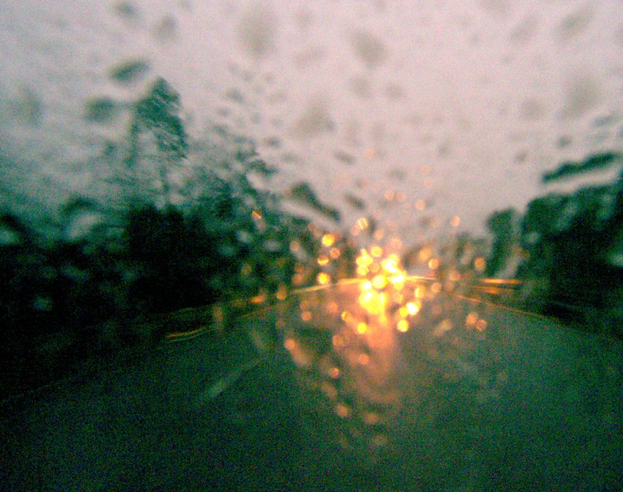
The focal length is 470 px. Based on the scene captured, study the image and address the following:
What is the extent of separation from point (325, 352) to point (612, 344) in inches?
259

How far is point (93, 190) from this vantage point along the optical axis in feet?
98.0

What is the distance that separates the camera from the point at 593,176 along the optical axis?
45.5 m

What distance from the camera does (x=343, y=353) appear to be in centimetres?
979

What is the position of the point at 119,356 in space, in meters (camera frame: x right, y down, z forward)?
(-4.44, 2.63, 11.56)

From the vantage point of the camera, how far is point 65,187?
94.4 ft

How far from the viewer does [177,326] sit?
51.8 feet

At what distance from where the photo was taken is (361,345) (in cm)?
1093

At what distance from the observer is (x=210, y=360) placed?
408 inches

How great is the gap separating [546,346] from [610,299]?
484 centimetres

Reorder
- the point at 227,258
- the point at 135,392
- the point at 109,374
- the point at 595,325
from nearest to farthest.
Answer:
the point at 135,392 < the point at 109,374 < the point at 595,325 < the point at 227,258

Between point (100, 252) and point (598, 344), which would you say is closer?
point (598, 344)

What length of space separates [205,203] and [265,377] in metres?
36.5

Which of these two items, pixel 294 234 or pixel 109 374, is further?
pixel 294 234

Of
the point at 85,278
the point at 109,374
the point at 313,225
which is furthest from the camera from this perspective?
the point at 313,225

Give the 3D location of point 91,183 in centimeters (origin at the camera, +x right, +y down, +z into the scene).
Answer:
(-1177, -328, 2779)

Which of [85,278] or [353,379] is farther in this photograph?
[85,278]

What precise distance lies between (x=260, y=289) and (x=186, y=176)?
1627cm

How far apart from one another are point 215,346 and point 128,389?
15.2 ft

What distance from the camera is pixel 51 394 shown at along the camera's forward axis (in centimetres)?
821

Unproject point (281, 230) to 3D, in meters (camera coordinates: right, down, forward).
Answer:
(-4.58, -2.26, 77.99)

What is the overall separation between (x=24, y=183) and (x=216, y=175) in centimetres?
2248

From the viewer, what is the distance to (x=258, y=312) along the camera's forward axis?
24324mm
